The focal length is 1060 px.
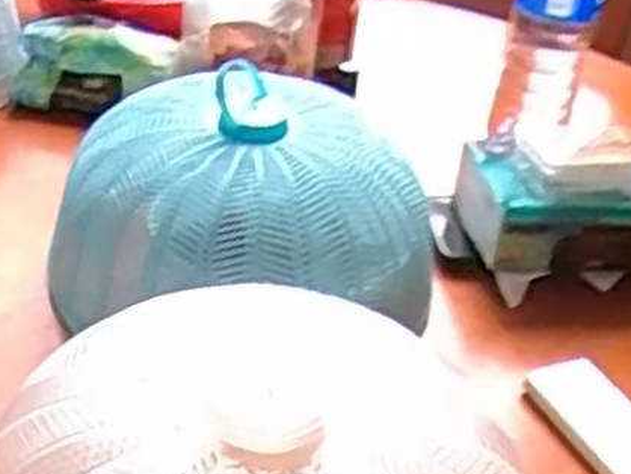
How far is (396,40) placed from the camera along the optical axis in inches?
40.41

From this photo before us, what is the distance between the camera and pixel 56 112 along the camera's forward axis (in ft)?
2.776

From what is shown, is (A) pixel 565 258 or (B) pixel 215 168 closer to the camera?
(B) pixel 215 168

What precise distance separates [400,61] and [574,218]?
14.69 inches

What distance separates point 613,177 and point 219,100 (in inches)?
10.34

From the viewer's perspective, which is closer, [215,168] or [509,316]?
[215,168]

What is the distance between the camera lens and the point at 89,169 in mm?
608

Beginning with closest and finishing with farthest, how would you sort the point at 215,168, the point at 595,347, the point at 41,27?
the point at 215,168 < the point at 595,347 < the point at 41,27

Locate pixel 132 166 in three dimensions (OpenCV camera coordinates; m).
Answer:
(-0.105, -0.040, 0.601)

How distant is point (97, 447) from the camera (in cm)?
38.3

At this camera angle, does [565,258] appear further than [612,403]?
Yes

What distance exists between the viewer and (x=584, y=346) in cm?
67.2

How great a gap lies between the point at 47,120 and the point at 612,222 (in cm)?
44.1

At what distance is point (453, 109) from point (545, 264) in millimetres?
377

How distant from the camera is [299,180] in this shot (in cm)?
62.8

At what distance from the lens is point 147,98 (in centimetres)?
65.1

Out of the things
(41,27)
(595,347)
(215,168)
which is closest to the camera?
(215,168)

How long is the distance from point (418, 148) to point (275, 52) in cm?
19.9

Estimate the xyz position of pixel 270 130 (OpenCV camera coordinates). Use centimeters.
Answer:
(-2.6, -6.3, 62.2)

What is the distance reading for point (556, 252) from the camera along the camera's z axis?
701mm

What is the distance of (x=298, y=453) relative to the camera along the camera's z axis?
1.278 feet

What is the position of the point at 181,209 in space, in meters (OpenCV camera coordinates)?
(-0.075, -0.016, 0.588)

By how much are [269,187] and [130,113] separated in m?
0.102
